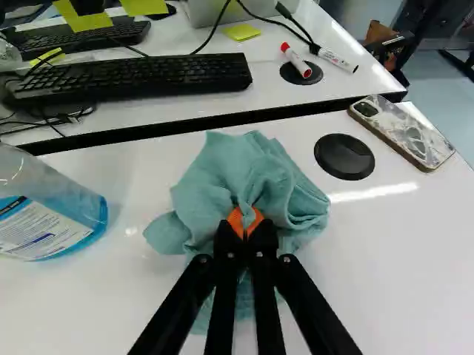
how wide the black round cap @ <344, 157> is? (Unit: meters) 0.091 m
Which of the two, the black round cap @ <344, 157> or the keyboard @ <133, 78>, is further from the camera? the keyboard
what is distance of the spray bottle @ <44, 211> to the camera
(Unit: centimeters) 14.7 cm
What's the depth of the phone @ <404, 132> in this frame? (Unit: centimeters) 28.2 cm
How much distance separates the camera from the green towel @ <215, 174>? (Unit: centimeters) 16.0 cm
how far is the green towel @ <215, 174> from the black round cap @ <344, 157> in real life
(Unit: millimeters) 212 mm
